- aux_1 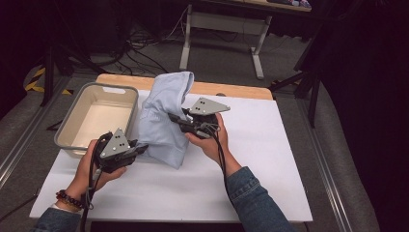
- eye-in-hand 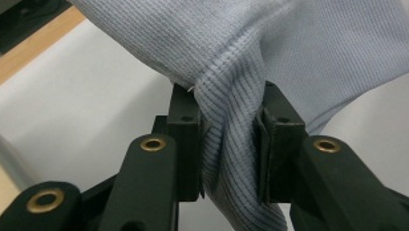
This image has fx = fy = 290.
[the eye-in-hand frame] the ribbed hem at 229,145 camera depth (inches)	3.7
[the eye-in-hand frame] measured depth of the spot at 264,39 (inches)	4.1
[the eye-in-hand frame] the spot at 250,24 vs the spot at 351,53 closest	spot at 250,24
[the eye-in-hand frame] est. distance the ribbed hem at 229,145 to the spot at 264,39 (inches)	1.6
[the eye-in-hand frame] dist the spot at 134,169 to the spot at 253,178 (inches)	1.7
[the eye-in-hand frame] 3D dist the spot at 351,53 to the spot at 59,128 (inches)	10.5
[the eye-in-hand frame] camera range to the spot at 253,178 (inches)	3.6
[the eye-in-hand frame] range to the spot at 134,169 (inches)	2.6
